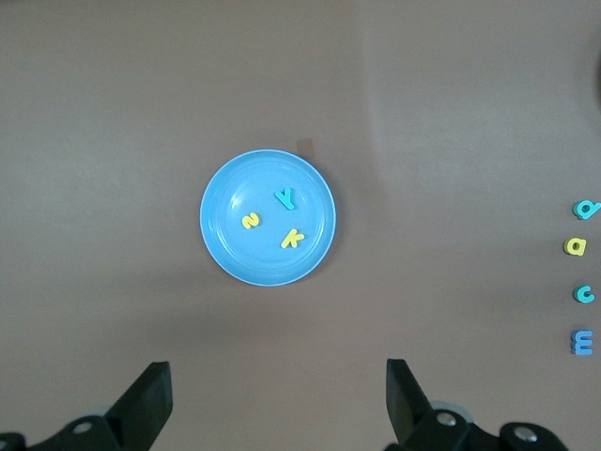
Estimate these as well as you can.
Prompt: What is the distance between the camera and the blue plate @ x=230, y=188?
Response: roughly 539 mm

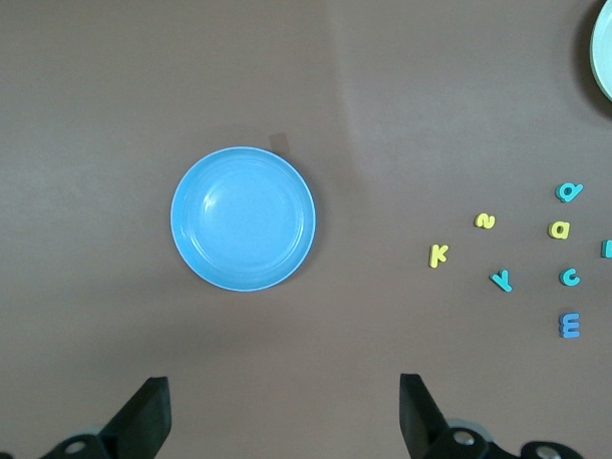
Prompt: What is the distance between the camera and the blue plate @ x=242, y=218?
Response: roughly 552 mm

